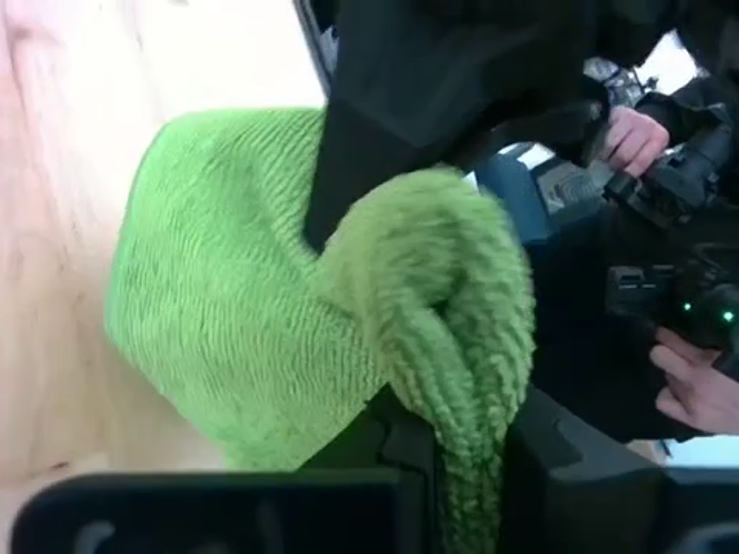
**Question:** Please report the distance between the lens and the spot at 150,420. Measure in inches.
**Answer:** Around 6.8 in.

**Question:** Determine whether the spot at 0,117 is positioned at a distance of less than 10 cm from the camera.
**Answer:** No.

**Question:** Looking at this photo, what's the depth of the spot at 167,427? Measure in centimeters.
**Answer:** Around 17.7 cm.

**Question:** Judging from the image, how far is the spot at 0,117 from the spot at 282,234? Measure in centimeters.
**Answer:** Around 12.1 cm.

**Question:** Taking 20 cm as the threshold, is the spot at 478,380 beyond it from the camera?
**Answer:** No.

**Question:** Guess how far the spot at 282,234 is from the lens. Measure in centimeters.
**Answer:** Around 12.6 cm.

